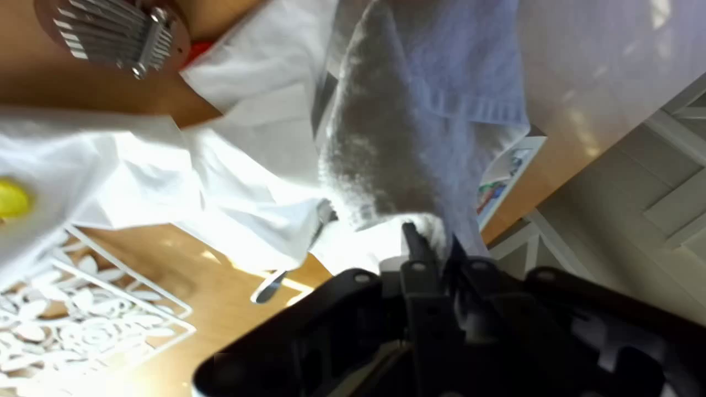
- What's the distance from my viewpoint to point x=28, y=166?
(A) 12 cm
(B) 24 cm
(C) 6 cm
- B
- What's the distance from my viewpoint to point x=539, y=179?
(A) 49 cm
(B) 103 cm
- A
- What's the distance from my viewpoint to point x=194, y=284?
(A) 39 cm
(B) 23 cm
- A
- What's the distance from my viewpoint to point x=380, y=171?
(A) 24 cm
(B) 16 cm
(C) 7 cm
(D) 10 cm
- B
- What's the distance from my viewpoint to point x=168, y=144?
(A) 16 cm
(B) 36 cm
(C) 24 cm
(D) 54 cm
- C
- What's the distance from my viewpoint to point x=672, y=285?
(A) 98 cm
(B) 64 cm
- A
